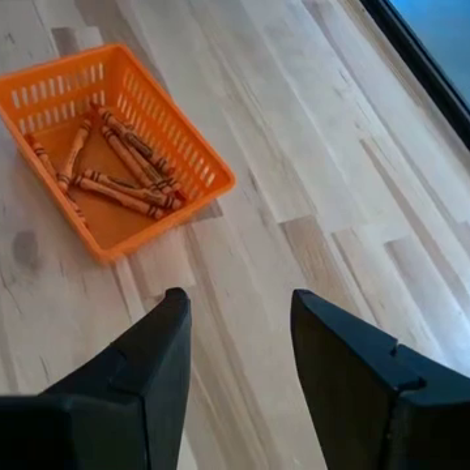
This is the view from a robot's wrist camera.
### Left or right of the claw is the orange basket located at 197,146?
left

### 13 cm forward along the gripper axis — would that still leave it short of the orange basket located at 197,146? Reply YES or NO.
YES

